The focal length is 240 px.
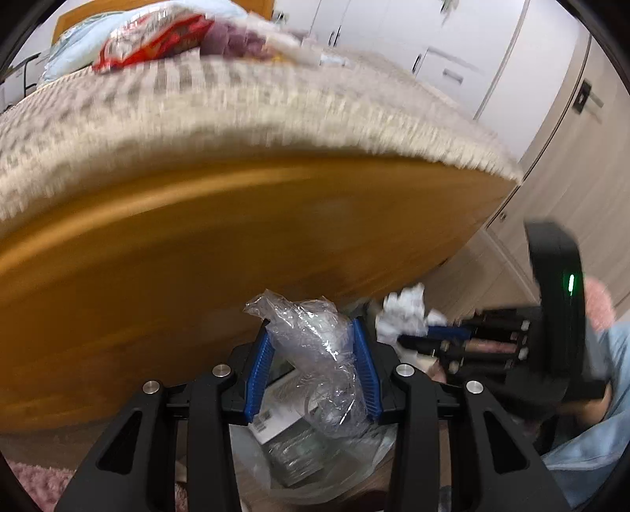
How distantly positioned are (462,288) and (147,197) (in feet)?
2.936

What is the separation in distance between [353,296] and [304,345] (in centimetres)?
22.1

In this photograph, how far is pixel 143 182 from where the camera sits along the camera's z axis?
0.077 meters

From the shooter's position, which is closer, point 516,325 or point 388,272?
point 516,325

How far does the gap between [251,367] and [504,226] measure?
1268 mm

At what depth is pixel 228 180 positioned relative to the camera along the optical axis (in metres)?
0.094

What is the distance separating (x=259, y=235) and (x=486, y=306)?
0.915 metres

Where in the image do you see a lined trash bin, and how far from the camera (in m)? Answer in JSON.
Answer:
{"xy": [315, 472], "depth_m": 0.237}

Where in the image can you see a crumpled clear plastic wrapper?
[315,354]

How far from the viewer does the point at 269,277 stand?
0.534ft

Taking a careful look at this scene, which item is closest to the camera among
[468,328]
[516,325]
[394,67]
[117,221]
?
[117,221]

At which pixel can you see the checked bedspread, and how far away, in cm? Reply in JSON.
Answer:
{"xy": [197, 102], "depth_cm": 7.7}

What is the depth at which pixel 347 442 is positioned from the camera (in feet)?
0.958

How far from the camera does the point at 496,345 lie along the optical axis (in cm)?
14.7

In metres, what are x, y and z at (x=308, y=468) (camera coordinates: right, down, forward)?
(-0.004, 0.276, 0.243)

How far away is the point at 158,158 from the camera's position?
0.076 meters

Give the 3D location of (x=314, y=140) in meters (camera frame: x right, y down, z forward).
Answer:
(0.001, -0.059, 0.105)

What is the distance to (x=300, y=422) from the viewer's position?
1.027 ft

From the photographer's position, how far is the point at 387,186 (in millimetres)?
153

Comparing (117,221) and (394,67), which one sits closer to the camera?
(117,221)
